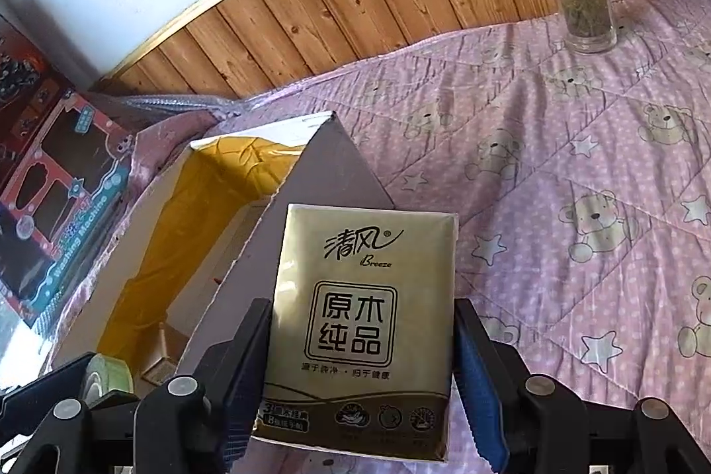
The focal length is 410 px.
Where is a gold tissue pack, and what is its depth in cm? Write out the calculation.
Pixel: (361, 257)
Endpoints: (271, 327), (452, 338)
Size in the image = sqrt((452 - 271)^2 + (338 - 327)^2) = 181 px
Real size: about 5.0 cm
Distance from the camera = focal length * real size / size in the image = 410 * 5.0 / 181 = 11.3 cm
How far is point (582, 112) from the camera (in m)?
0.348
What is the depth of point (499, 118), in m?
0.390
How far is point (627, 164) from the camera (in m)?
0.286
